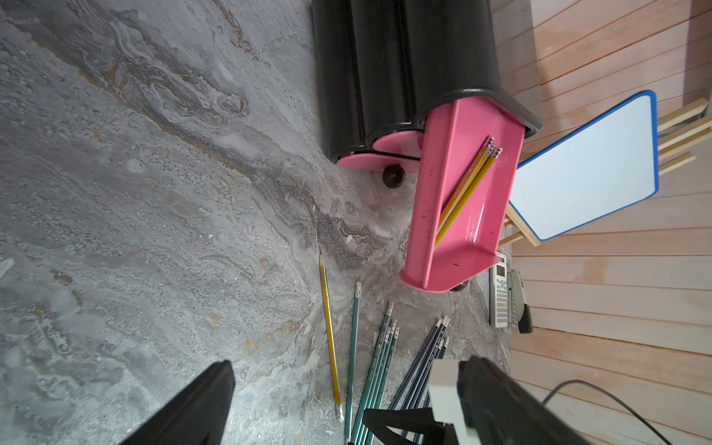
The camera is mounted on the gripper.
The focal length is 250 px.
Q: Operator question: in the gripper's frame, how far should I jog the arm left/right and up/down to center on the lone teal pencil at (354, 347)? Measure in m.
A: right: 0.006, then down: 0.170
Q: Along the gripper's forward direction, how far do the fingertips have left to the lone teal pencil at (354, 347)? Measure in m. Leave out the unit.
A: 0.146
